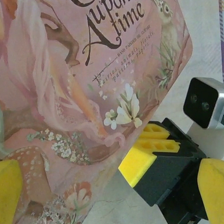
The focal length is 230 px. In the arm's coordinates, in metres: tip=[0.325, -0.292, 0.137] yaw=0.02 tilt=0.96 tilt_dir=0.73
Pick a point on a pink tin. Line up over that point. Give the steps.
Pink tin: at (69, 50)
Where the gripper would land: (61, 160)
Gap right in the image ≈ 0.004 m
Gap up in the image ≈ 0.058 m
Image right, in the arm's axes = (cos(yaw), sin(yaw)) = (cos(0.02), sin(0.02)) = (1.000, 0.020)
Image up, in the arm's axes = (-sin(yaw), cos(yaw)) = (-0.020, 1.000)
Move = gap right × image right + gap up × image up = 0.004 × (1.000, 0.020) + 0.058 × (-0.020, 1.000) = (0.003, 0.058) m
New position = tip + move = (0.325, -0.292) + (0.003, 0.058) = (0.328, -0.234) m
Length of the move = √(0.003² + 0.058²) = 0.058 m
Lined up before moving (within 0.02 m)? 0.058 ≥ 0.02, so no
